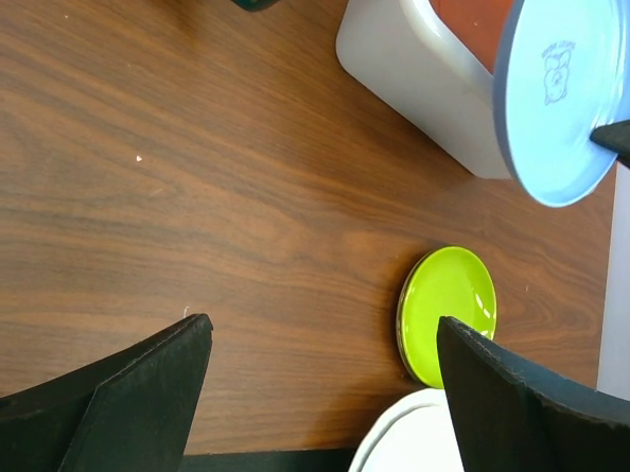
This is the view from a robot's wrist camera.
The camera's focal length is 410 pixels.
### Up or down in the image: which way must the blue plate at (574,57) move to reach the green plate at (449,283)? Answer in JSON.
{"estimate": "down"}

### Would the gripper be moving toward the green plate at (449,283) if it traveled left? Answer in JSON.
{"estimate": false}

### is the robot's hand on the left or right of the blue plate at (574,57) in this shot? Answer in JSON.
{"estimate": "left"}

